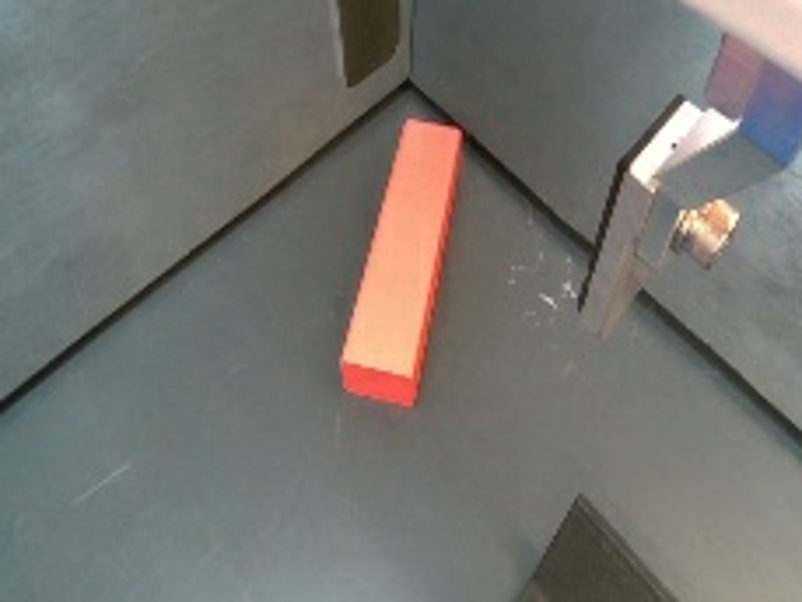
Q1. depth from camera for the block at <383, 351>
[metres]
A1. Its depth is about 0.295 m.

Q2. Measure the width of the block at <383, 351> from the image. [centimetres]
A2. The block at <383, 351>: about 4.3 cm.

